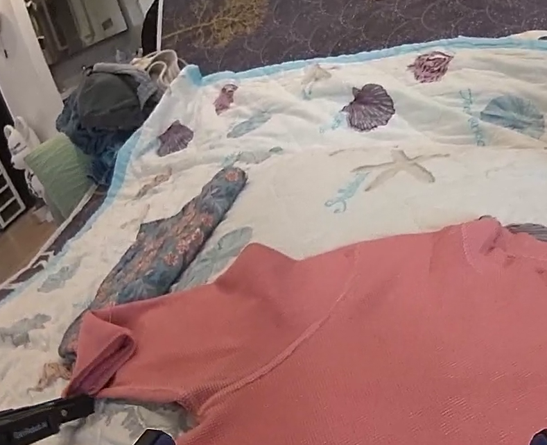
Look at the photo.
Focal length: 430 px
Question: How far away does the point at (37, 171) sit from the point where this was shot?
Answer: Around 109.6 cm.

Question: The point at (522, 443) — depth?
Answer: Around 14.4 cm.

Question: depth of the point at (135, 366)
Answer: Around 31.1 cm.

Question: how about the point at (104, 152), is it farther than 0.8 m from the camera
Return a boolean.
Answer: True

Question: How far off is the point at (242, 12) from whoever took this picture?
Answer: Around 118.0 cm.

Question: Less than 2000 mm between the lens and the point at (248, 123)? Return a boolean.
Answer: True

